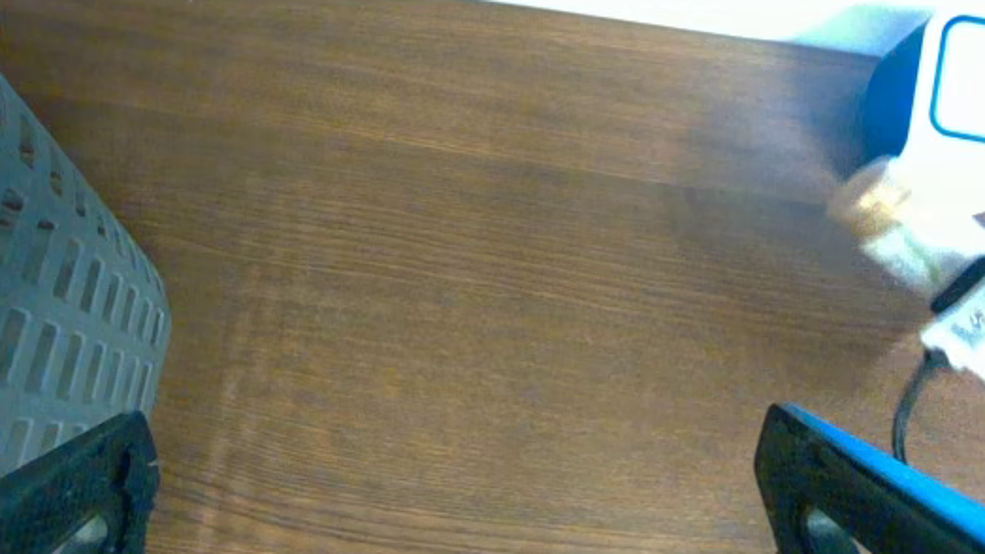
Taken left-right from the claw, the grey slatted basket seen at (14, 309) is located 6.4 inches to the left.
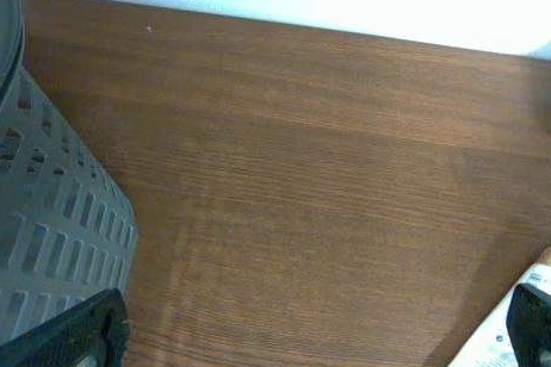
Taken left-right from the claw, the grey slatted basket seen at (37, 225) is located 6.4 inches to the left.
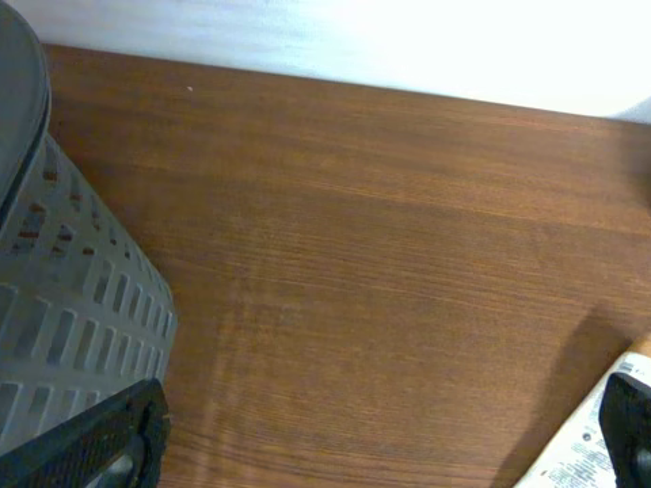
Taken left-right from the claw, the grey slatted basket seen at (65, 323) is located 6.5 inches to the left.
